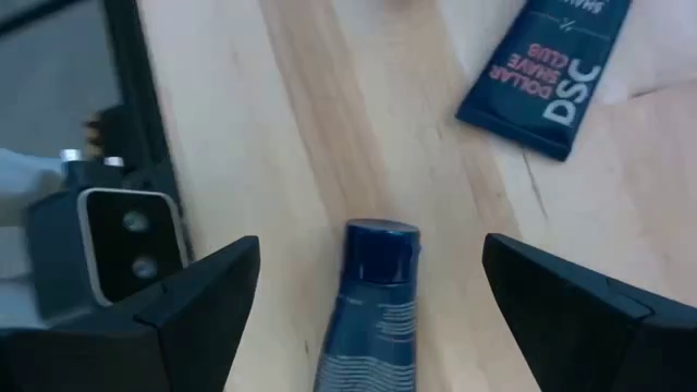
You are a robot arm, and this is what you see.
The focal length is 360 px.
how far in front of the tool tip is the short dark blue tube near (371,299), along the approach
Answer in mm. 6 mm
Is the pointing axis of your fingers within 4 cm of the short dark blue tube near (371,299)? yes
